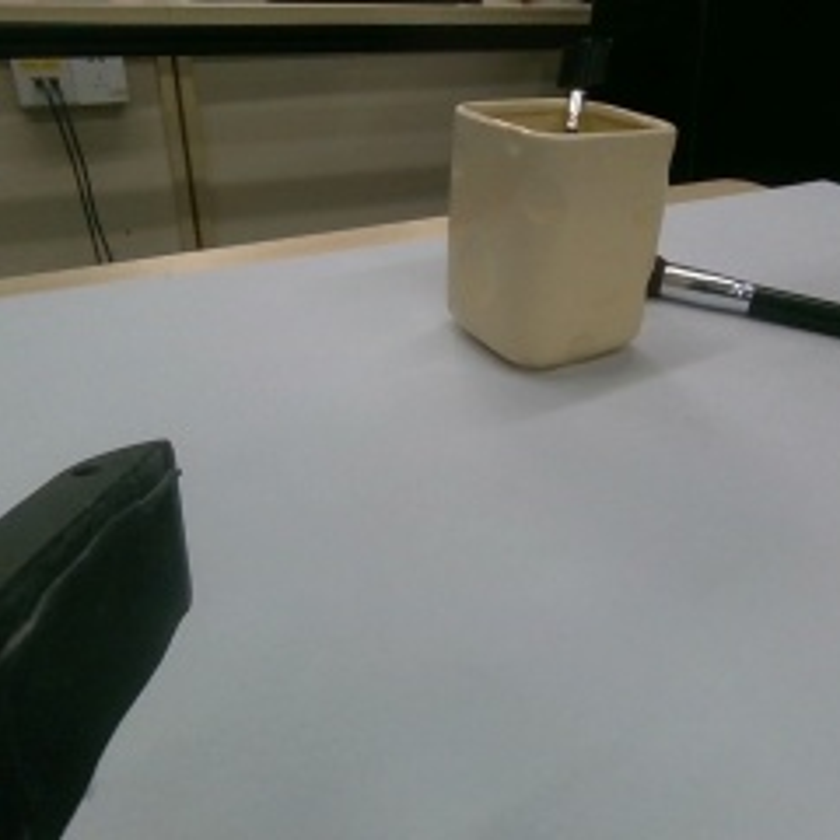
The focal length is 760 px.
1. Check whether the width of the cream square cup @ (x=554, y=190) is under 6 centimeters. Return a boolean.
false
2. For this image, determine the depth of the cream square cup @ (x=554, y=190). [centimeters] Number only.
30.9
